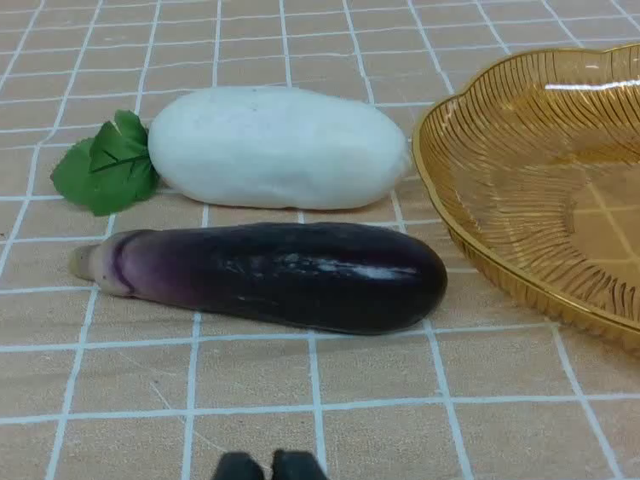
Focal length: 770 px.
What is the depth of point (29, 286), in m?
0.353
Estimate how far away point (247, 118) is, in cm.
35.7
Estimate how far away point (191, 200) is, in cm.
39.8
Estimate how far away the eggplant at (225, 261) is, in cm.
32.5
